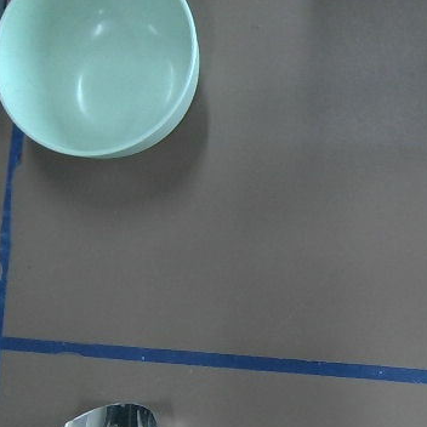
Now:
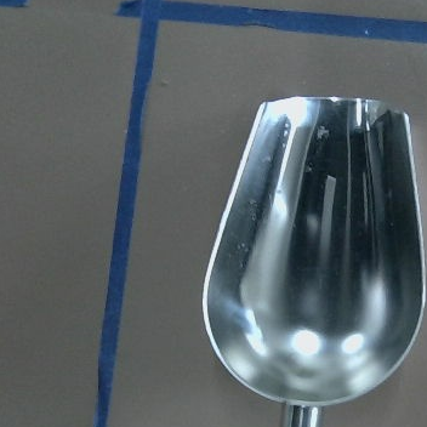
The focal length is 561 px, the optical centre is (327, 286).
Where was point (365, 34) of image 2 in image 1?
[143, 359]
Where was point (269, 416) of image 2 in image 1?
out of view
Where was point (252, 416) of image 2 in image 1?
out of view
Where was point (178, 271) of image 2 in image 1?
out of view
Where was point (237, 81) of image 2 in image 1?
[56, 392]
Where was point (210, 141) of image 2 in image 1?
out of view
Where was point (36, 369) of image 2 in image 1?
out of view
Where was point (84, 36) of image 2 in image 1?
out of view
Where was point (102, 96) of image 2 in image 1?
out of view
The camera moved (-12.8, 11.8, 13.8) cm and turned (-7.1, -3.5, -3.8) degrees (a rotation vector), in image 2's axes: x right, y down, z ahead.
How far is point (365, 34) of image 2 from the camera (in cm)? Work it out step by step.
Match in image 1: (143, 359)
Lens distortion: small
Without the rotation = (143, 359) rotated by (7.1, 3.5, 3.8) degrees = (179, 278)
Disparity in y = 278 - 34 = 244 px
Pixels from centre = 278 - 286 = -8 px
Depth = (focal length * move down - pixels from centre * move ahead) / disparity = (561 * 11.8 - (-8) * 13.8) / 244 = (6619.8 - (-110.4)) / 244 = 6730.2 / 244 = 27.6 cm
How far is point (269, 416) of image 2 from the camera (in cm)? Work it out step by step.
Match in image 1: out of view, so can't triangulate
Depth by eye ~ 29.6 cm
